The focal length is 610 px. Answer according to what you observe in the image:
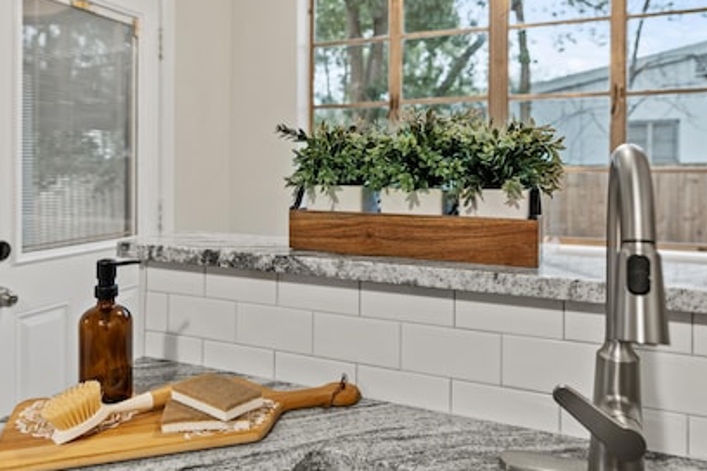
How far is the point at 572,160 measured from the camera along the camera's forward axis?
2.80m

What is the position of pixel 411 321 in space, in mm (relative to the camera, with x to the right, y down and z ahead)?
(87, 129, 964)

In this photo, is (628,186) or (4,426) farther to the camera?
(4,426)

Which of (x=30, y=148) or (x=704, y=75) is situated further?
(x=704, y=75)

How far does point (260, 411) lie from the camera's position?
88 cm

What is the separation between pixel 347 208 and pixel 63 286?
5.09ft

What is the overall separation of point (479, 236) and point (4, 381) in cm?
170

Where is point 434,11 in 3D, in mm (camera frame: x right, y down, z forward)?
(398, -1114, 2985)

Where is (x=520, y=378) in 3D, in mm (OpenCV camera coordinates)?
(236, 201, 910)

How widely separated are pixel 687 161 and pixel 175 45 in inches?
89.7

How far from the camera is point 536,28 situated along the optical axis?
2.81 metres

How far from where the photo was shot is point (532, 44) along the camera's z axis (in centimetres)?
283

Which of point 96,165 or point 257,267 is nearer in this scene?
point 257,267

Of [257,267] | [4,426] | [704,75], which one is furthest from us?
[704,75]

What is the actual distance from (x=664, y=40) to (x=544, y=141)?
2100 millimetres

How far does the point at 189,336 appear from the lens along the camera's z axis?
1.13m

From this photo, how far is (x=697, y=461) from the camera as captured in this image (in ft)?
2.70

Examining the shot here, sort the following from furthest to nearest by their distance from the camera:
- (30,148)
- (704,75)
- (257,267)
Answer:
(704,75)
(30,148)
(257,267)

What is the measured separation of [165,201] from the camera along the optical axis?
2686mm

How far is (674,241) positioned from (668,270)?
1984 millimetres

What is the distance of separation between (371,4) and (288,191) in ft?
3.49

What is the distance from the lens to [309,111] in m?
3.20

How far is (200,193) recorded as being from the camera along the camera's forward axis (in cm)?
298
